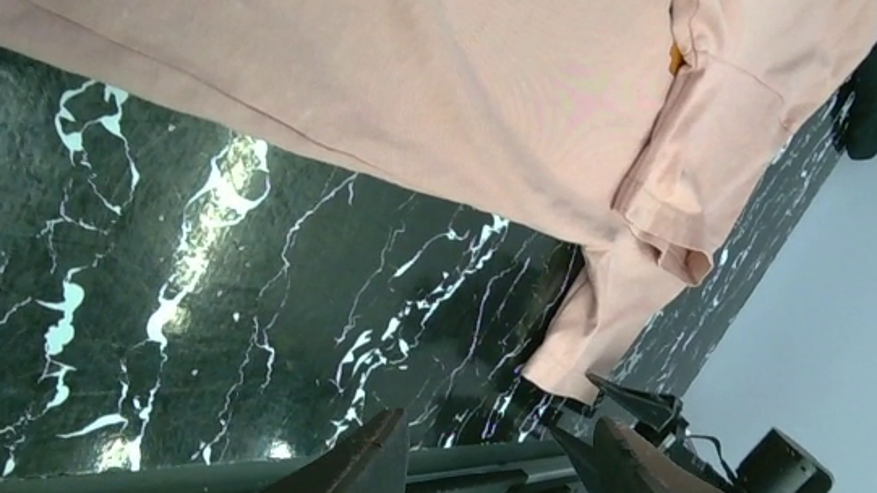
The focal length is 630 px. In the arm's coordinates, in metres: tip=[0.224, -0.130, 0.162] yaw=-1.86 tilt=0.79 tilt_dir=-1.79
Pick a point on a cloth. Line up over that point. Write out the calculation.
Cloth: pixel (491, 77)
Where the gripper would land: (200, 167)
Gap right in the image ≈ 0.137 m
Gap up in the image ≈ -0.007 m, ignoring height (the point only appears above the landing spot because of the viewpoint)
Image right, in the arm's axes = (cos(yaw), sin(yaw)) = (cos(-1.86), sin(-1.86)) = (-0.285, -0.958)
Image up, in the arm's axes = (-sin(yaw), cos(yaw)) = (0.958, -0.285)
Move = gap right · image right + gap up · image up = 0.137 · (-0.285, -0.958) + (-0.007) · (0.958, -0.285) = (-0.046, -0.129) m
Goal = tip + move = (0.224, -0.130) + (-0.046, -0.129) = (0.178, -0.259) m
Distance to move = √((-0.046)² + (-0.129)²) = 0.137 m
Lined up before moving (within 0.02 m)? 0.137 ≥ 0.02, so no
